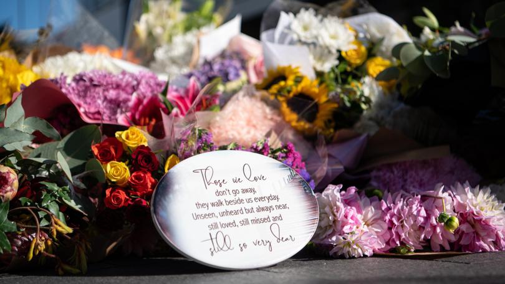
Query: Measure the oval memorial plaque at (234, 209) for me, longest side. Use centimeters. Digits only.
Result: 21.5
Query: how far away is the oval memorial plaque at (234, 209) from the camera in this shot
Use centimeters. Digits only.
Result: 95.6
